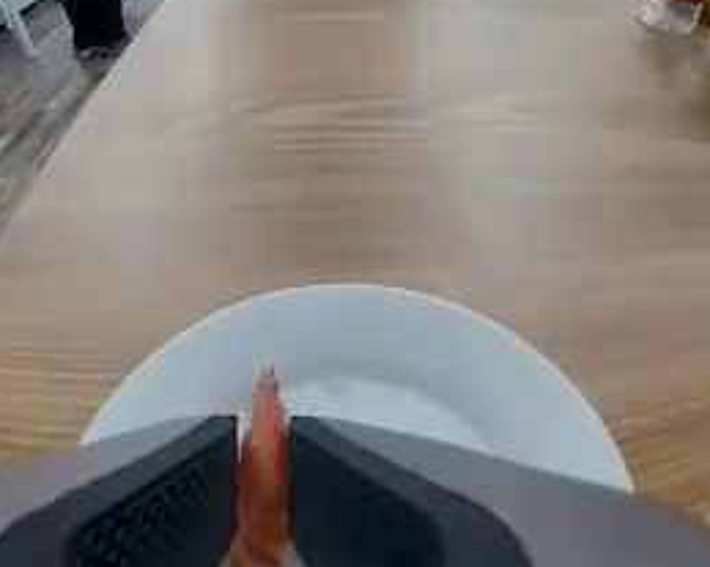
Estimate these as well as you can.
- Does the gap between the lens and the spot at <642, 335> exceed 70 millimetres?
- yep
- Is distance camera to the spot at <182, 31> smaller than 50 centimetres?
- yep
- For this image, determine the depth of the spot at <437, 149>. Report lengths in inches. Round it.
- Approximately 9 inches.
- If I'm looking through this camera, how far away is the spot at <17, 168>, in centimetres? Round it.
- 143 centimetres.
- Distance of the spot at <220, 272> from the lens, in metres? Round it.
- Close to 0.17 metres.
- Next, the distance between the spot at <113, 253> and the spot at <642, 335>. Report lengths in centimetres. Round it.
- About 23 centimetres apart.
